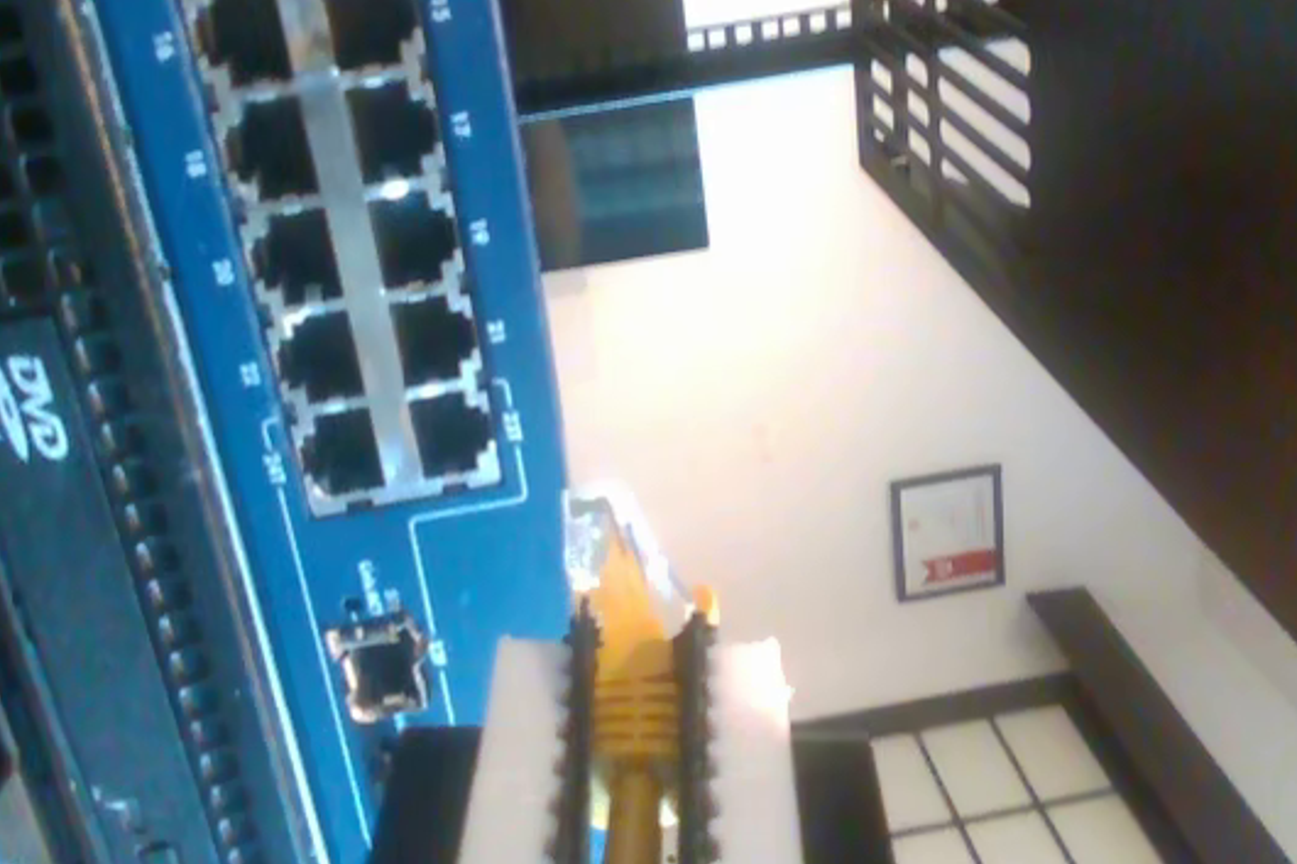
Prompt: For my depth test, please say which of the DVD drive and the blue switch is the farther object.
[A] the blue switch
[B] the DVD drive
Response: A

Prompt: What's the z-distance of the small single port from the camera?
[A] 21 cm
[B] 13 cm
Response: A

